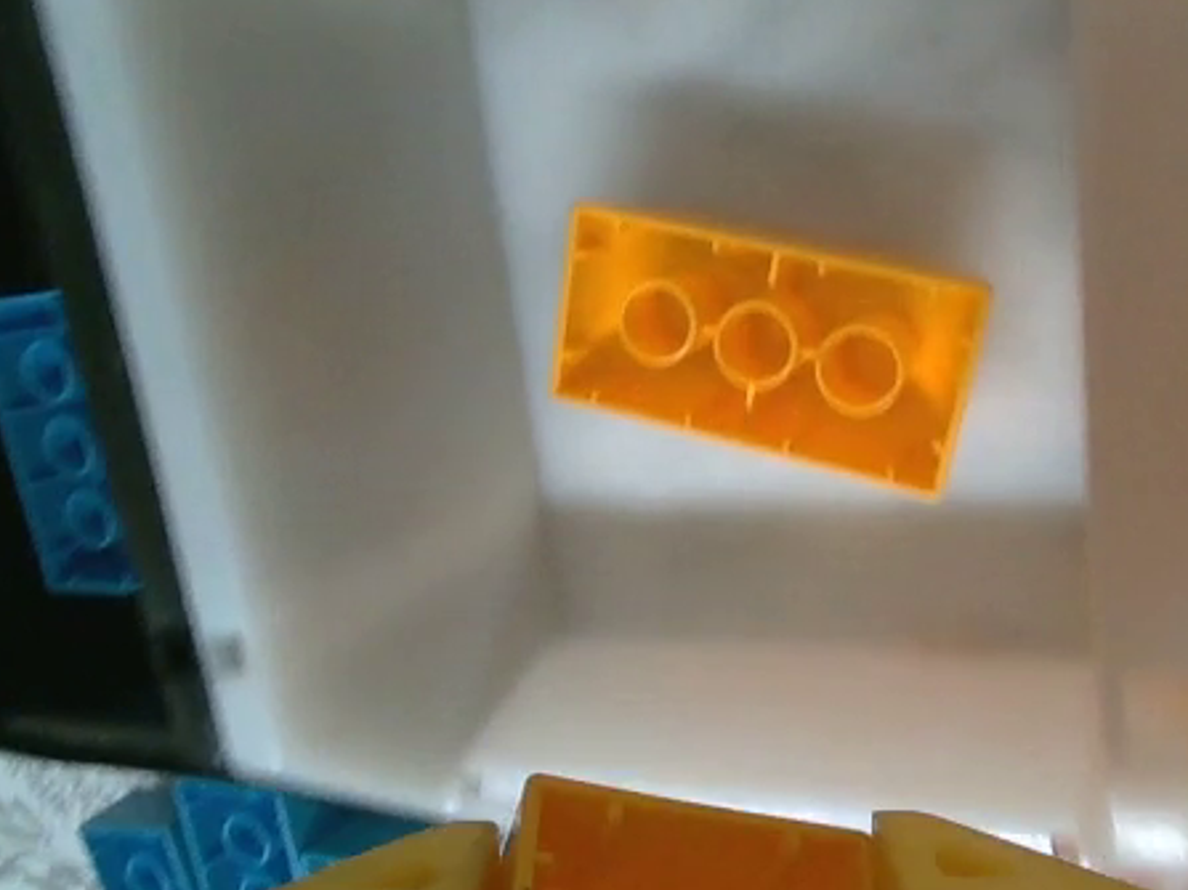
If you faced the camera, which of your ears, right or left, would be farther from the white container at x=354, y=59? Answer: Left.
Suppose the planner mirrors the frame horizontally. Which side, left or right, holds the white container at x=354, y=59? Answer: Right.
